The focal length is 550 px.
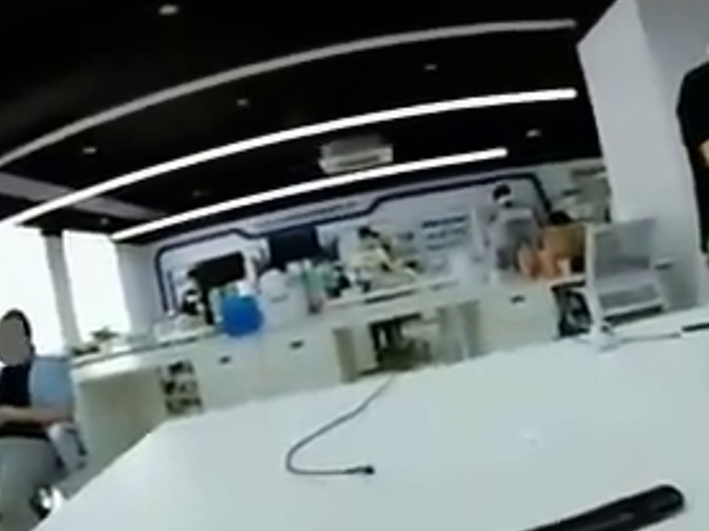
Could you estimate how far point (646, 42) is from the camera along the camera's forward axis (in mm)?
2770

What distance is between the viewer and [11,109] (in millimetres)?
3210

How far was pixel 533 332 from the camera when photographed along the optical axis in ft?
9.12

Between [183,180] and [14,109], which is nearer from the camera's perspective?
[14,109]

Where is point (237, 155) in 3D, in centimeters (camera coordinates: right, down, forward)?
(-114.4, -107.5, 512.9)

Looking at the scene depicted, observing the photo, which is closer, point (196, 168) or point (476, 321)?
point (476, 321)

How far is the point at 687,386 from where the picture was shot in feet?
2.11

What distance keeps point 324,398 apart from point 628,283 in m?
2.23

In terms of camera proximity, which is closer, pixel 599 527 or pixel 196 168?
pixel 599 527

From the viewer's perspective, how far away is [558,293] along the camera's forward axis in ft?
9.18

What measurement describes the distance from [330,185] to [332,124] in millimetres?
652

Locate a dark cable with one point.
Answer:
[337,470]

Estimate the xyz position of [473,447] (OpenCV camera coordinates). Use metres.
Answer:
(0.147, 0.227, 0.638)

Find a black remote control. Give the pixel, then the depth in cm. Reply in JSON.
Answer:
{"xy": [597, 524], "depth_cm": 36.0}

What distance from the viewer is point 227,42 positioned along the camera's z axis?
3277 millimetres

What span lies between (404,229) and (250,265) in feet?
4.97

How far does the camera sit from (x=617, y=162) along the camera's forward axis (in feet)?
11.54

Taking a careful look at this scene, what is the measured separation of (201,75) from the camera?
3.59 m

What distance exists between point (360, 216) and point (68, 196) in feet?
9.67
